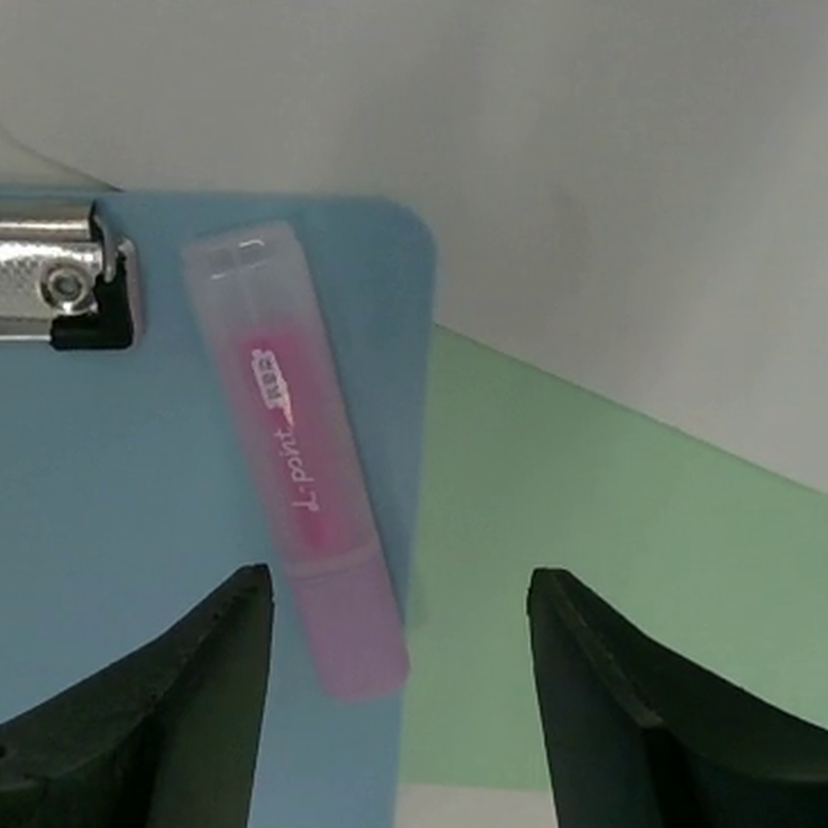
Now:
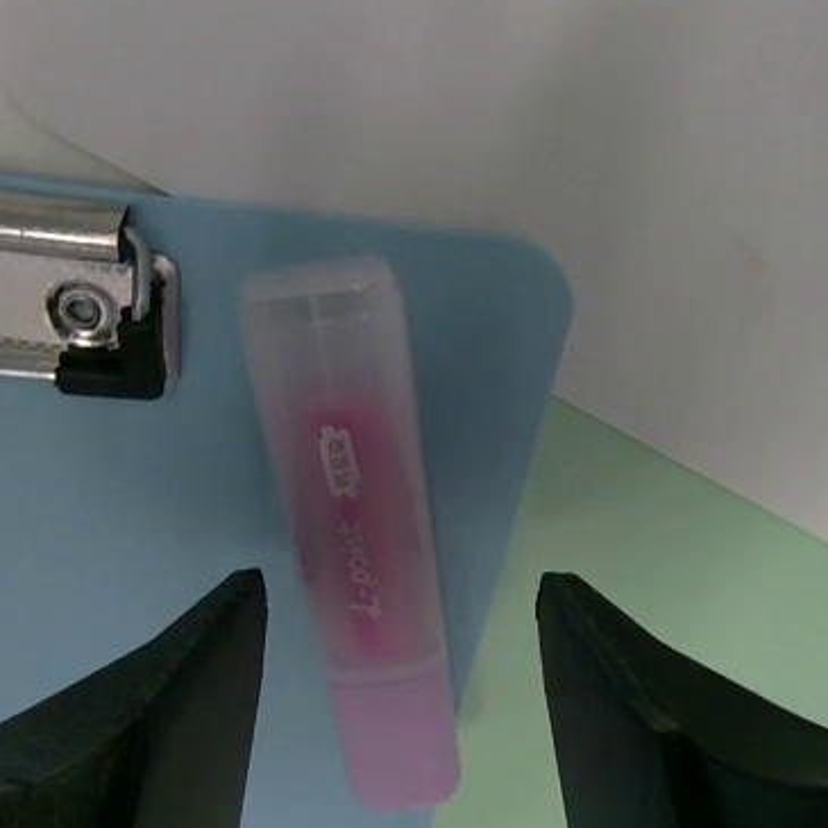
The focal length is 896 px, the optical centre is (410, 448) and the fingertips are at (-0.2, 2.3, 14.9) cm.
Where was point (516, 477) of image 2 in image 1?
[415, 392]
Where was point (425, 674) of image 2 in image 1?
[365, 562]
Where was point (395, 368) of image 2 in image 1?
[304, 300]
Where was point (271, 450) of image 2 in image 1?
[217, 380]
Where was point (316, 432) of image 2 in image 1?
[249, 355]
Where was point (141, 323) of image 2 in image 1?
[111, 284]
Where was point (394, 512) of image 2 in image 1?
[320, 420]
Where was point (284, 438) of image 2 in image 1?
[226, 366]
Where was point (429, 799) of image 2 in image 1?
[388, 686]
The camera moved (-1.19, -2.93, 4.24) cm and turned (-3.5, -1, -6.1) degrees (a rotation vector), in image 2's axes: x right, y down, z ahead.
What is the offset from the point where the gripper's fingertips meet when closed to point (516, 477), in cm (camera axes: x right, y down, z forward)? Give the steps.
In image 1: (415, 392)
Lens distortion: small
Without the rotation = (415, 392) rotated by (3.5, 1, 6.1) degrees = (440, 339)
Parallax in y = 339 - 477 = -138 px
Pixels from centre = 339 - 448 = -109 px
Depth = (focal length · move down - pixels from centre · move ahead) / parallax = (896 · (-2.93) - (-109) · 4.24) / (-138) = (-2625.28 - (-462.16)) / (-138) = -2163.12 / (-138) = 15.7 cm
Right of the camera = (x - centre x) · depth / focal length = (516 - 410) · 15.7 / 896 = 1.9 cm
Down from the camera = (y - centre y) · depth / focal length = (477 - 448) · 15.7 / 896 = 0.5 cm
Offset = (right, down, depth) - fingertips = (1.9, 0.5, 15.7) - (-0.2, 2.3, 14.9) = (2.1, -1.8, 0.8) cm
Would closing now pinch that exact spot? no
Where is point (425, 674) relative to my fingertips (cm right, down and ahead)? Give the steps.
In image 1: (365, 562)
Lens distortion: small
Without the rotation = (365, 562) rotated by (3.5, 1, 6.1) degrees = (372, 502)
Parallax in y = 502 - 674 = -172 px
Pixels from centre = 502 - 448 = 54 px
Depth = (focal length · move down - pixels from centre · move ahead) / parallax = (896 · (-2.93) - 54 · 4.24) / (-172) = (-2625.28 - 228.96) / (-172) = -2854.24 / (-172) = 16.6 cm
Right of the camera = (x - centre x) · depth / focal length = (425 - 410) · 16.6 / 896 = 0.3 cm
Down from the camera = (y - centre y) · depth / focal length = (674 - 448) · 16.6 / 896 = 4.2 cm
Offset = (right, down, depth) - fingertips = (0.3, 4.2, 16.6) - (-0.2, 2.3, 14.9) = (0.5, 1.9, 1.7) cm
Would closing now pinch that exact spot? no
